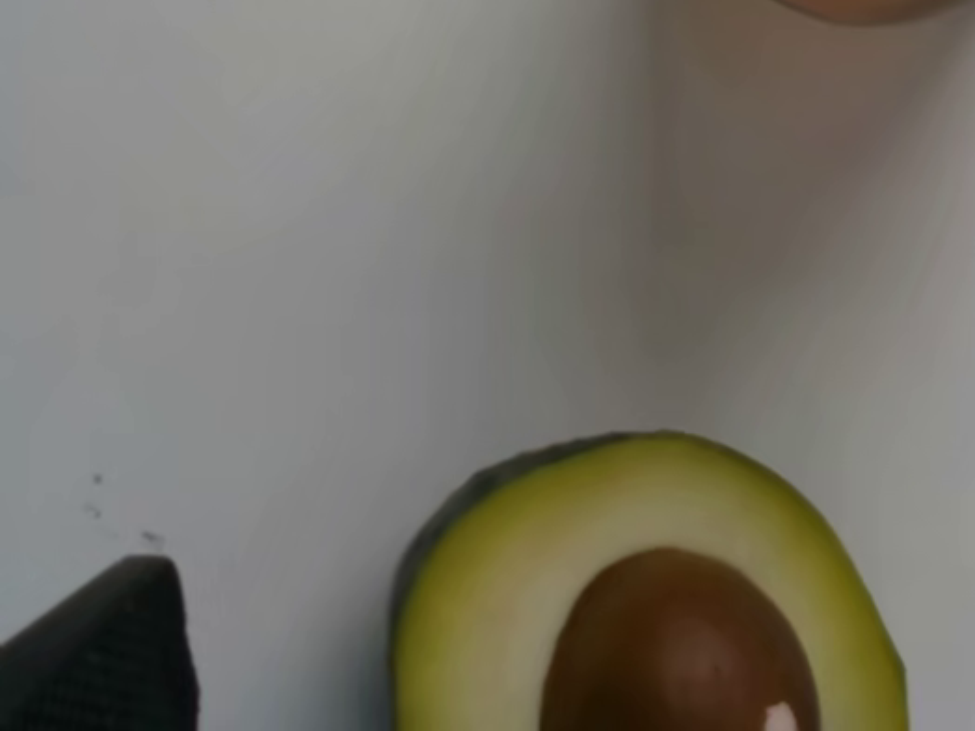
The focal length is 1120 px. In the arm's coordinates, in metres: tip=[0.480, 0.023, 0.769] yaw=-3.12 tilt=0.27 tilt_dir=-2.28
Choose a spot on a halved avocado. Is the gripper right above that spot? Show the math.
Halved avocado: at (652, 584)
Where the gripper would land: (620, 550)
Offset right in the picture: about 0.003 m
Offset up in the picture: about -0.004 m
Picture right, in the arm's axes = (cos(yaw), sin(yaw)) = (cos(-3.12), sin(-3.12)) = (-1.000, -0.022)
Picture up, in the arm's axes = (-sin(yaw), cos(yaw)) = (0.022, -1.000)
Move = offset right * picture right + offset up * picture up = 0.003 * (-1.000, -0.022) + (-0.004) * (0.022, -1.000) = (-0.003, 0.004) m
New position = tip + move = (0.480, 0.023) + (-0.003, 0.004) = (0.477, 0.027) m
Length of the move = sqrt((-0.003)^2 + 0.004^2) = 0.005 m
Lined up (within 0.02 m)? 0.005 < 0.02, so yes
